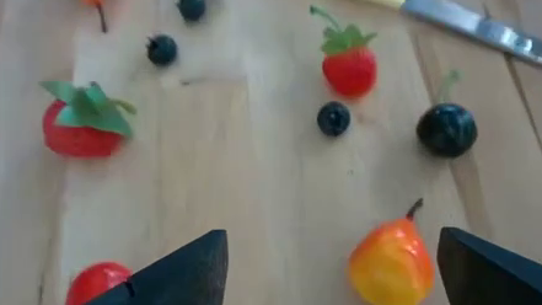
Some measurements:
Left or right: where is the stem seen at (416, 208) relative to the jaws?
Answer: Right.
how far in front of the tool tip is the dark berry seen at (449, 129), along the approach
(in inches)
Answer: Around 2.7 inches.
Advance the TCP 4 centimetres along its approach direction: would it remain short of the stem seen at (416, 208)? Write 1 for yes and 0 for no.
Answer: 1
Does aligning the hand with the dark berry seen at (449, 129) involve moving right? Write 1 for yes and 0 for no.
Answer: 1
